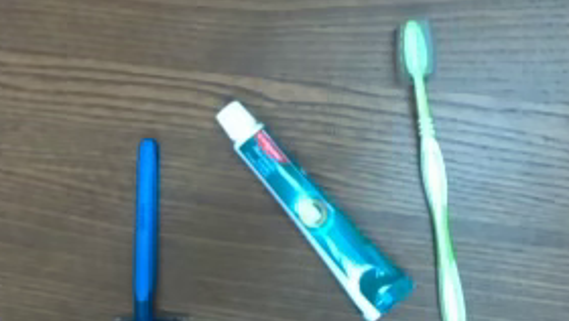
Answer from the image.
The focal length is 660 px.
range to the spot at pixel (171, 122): 39.9 cm.
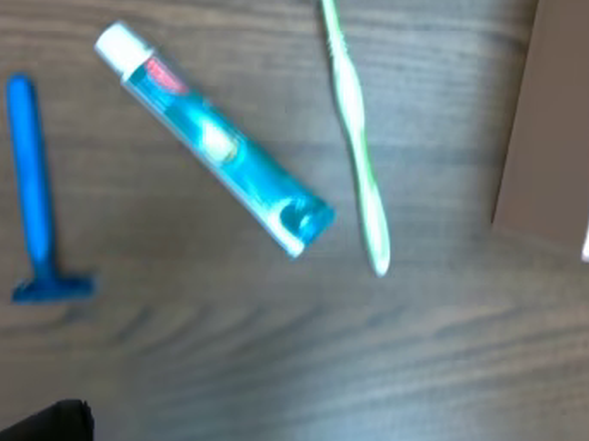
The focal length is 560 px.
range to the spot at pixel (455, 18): 30.4 cm.
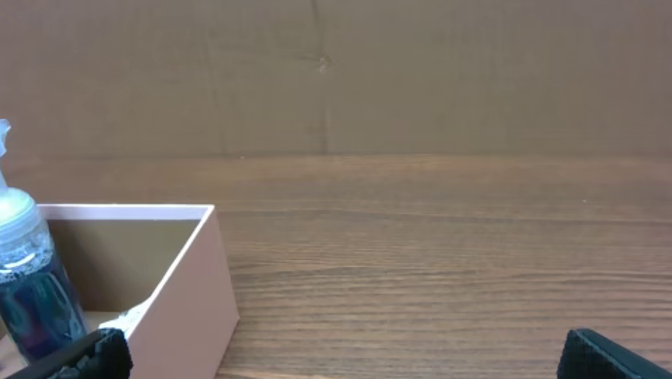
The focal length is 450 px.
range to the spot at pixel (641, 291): 35.7 cm.
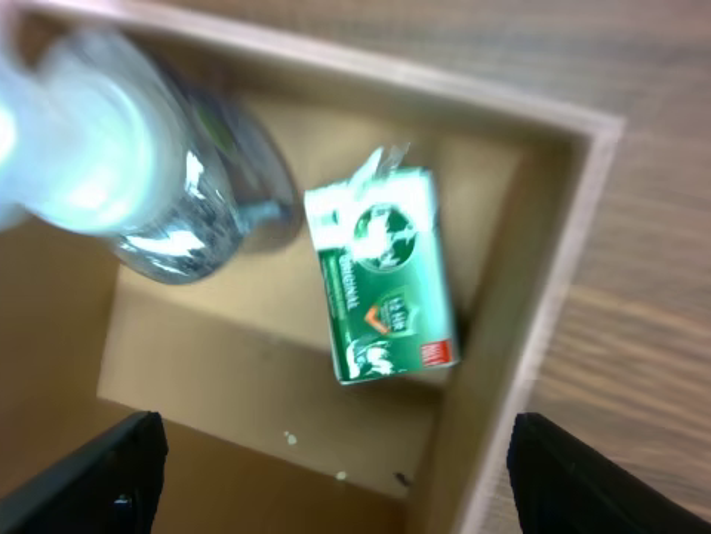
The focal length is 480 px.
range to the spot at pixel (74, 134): 10.5 cm.
